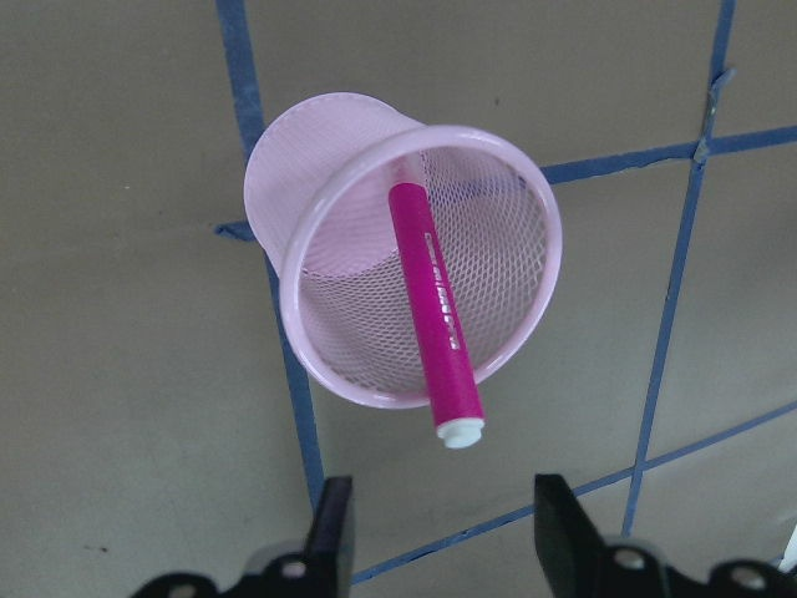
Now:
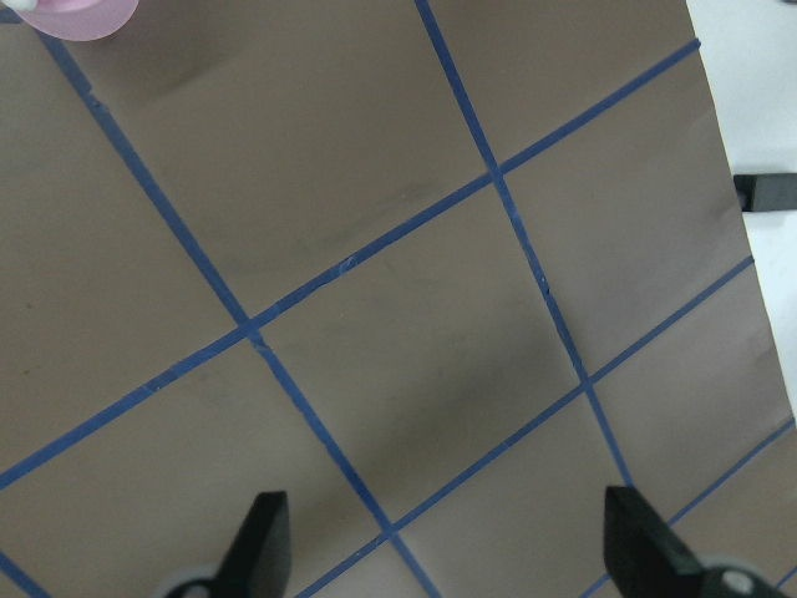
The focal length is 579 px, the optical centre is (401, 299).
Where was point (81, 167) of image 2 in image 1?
[242, 415]
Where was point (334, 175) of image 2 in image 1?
[499, 455]
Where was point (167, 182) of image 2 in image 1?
[330, 442]
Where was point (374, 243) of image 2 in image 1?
[499, 520]
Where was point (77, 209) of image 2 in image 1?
[215, 459]
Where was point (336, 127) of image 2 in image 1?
[527, 411]
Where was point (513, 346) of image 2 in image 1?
out of view
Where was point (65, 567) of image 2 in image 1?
out of view
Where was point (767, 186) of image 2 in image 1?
out of view
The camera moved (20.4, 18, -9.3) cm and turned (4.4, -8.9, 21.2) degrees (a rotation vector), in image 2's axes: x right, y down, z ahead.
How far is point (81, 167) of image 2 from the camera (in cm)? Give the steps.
Match in image 1: (242, 415)
Lens distortion: small
Without the rotation = (242, 415) rotated by (-4.4, 8.9, -21.2) degrees = (391, 491)
Parallax in y = 491 - 167 = 324 px
Pixels from centre = 491 - 299 = 192 px
Depth = (focal length · move down - pixels from centre · move ahead) / parallax = (579 · 18 - 192 · (-9.3)) / 324 = (10422 - (-1785.6)) / 324 = 12207.6 / 324 = 37.7 cm
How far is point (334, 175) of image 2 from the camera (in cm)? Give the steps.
Match in image 1: (499, 455)
Lens distortion: small
Without the rotation = (499, 455) rotated by (-4.4, 8.9, -21.2) degrees = (659, 445)
Parallax in x = 659 - 334 = 325 px
Pixels from centre = 659 - 401 = 258 px
Depth = (focal length · move right - pixels from centre · move ahead) / parallax = (579 · 20.4 - 258 · (-9.3)) / 325 = (11811.6 - (-2399.4)) / 325 = 14211 / 325 = 43.7 cm
